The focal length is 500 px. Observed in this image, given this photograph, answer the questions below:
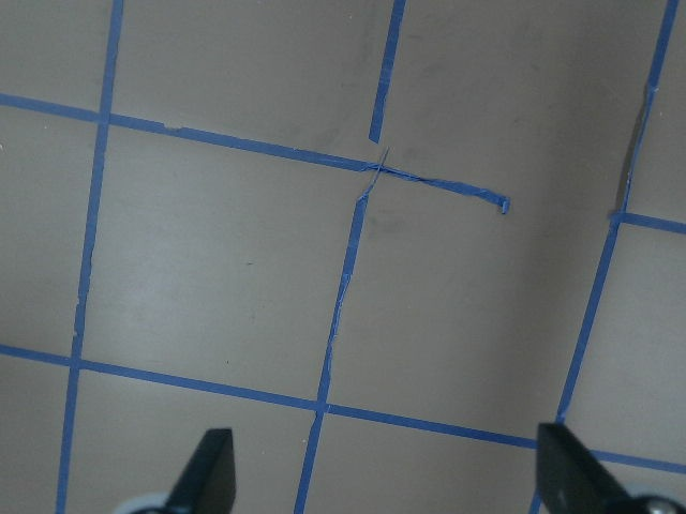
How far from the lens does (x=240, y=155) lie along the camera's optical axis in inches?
17.97

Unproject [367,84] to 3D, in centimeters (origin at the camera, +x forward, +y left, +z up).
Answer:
(44.6, -2.0, 15.7)

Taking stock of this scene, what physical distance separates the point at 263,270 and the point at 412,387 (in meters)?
0.19

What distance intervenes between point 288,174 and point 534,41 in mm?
248

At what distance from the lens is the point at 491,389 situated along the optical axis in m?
0.49

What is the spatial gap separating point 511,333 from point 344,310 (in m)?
0.16

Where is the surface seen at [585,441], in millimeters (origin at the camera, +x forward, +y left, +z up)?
(499, -243, -185)

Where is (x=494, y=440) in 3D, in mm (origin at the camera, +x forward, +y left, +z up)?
(499, -151, -183)

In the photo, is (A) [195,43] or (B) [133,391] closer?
(A) [195,43]

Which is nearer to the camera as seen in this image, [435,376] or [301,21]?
[301,21]

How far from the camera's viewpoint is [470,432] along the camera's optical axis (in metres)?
0.50

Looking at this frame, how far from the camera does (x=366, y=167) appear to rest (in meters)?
0.46

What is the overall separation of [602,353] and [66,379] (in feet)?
1.73

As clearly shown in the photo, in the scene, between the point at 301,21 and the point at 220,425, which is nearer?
the point at 301,21

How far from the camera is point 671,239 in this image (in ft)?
1.53

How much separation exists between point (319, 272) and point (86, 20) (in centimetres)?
30.6

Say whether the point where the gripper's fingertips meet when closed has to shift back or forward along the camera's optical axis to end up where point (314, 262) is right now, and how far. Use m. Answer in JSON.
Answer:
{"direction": "forward", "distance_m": 0.311}

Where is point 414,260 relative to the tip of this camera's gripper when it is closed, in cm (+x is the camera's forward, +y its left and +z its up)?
(31.0, -5.4, 5.6)

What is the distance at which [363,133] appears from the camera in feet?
1.49

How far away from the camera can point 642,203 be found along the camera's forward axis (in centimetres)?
46.2

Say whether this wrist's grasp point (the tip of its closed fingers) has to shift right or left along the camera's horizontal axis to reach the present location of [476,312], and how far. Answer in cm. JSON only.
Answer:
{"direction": "right", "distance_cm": 11.5}

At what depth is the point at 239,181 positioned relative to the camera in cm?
46.0

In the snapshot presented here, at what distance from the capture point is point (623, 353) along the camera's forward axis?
485mm

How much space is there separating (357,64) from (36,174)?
312 millimetres

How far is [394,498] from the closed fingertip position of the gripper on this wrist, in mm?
399
